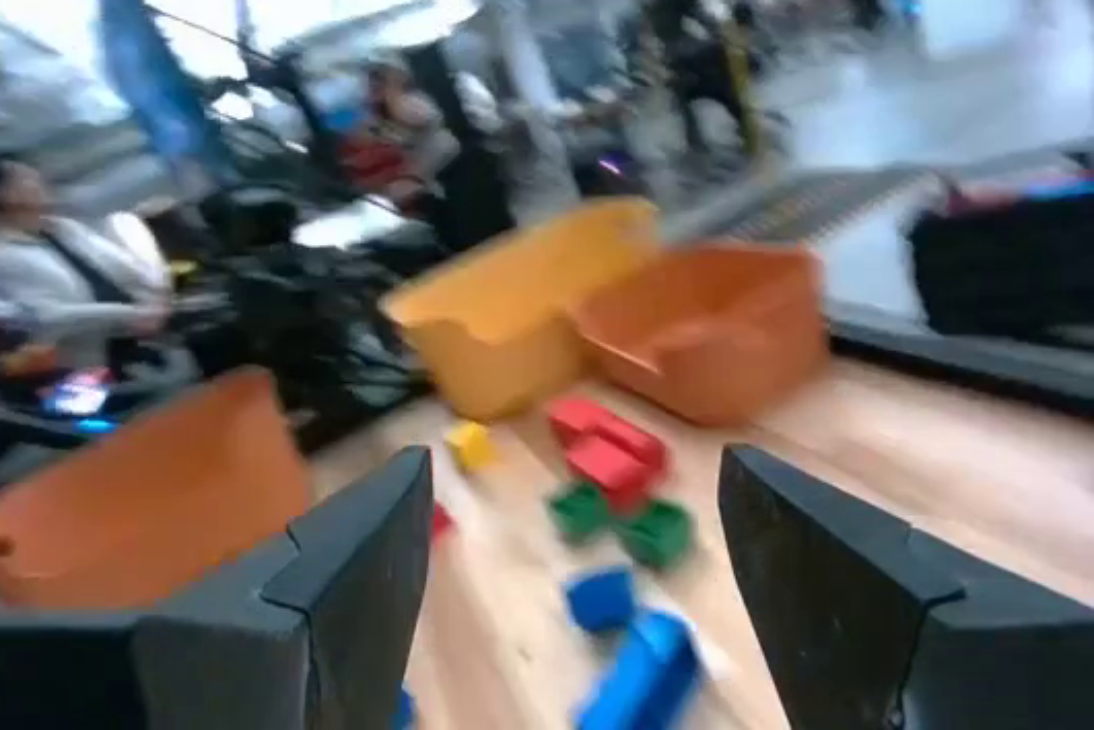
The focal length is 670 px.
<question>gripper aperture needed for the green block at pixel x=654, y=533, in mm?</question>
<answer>Approximately 39 mm.</answer>
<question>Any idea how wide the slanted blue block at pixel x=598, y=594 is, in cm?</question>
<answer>3.2 cm or so.</answer>
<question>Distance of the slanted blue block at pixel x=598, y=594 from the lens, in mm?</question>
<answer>Looks like 333 mm.</answer>
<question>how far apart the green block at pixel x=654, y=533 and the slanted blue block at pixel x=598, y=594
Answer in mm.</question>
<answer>Straight line: 57 mm.</answer>
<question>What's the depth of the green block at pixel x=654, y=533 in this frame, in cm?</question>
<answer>Somewhere near 37.1 cm.</answer>
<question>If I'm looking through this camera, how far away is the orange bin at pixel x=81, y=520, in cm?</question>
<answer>Estimated at 68.1 cm.</answer>
